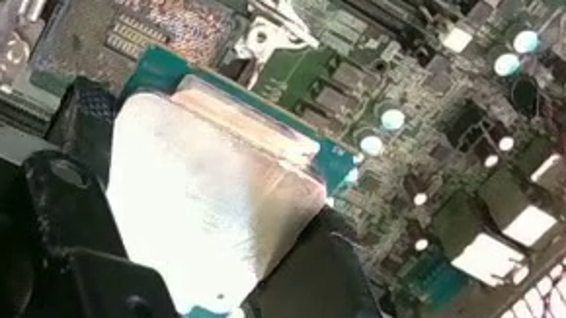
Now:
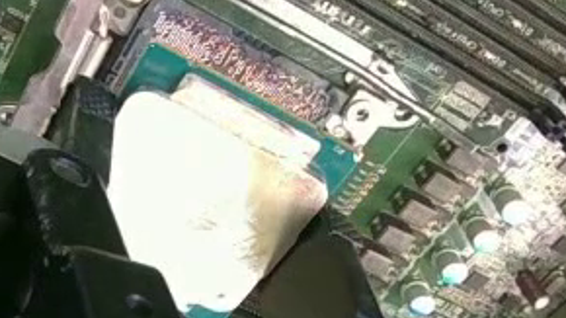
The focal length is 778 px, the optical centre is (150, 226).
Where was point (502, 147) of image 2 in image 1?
[380, 66]
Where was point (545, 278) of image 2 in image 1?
[427, 181]
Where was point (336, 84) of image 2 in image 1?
[240, 12]
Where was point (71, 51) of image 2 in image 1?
out of view
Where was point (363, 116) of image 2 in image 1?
[262, 38]
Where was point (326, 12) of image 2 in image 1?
out of view
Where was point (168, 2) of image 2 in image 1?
out of view
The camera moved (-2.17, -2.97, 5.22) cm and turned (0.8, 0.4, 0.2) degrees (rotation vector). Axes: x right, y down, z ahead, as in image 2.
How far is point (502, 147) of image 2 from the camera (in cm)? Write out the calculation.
In image 1: (380, 66)
Lens distortion: small
Without the rotation = (380, 66) rotated by (-0.8, -0.4, -0.2) degrees = (373, 77)
Disparity in x = 373 - 502 = -129 px
Pixels from centre = 373 - 150 = 223 px
Depth = (focal length · move right - pixels from centre · move ahead) / disparity = (778 · (-2.17) - 223 · 5.22) / (-129) = (-1688.26 - 1164.06) / (-129) = -2852.32 / (-129) = 22.1 cm
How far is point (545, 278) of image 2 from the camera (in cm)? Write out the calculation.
In image 1: (427, 181)
Lens distortion: small
Without the rotation = (427, 181) rotated by (-0.8, -0.4, -0.2) degrees = (421, 191)
Disparity in x = 421 - 545 = -124 px
Pixels from centre = 421 - 150 = 271 px
Depth = (focal length · move right - pixels from centre · move ahead) / disparity = (778 · (-2.17) - 271 · 5.22) / (-124) = (-1688.26 - 1414.62) / (-124) = -3102.88 / (-124) = 25.0 cm
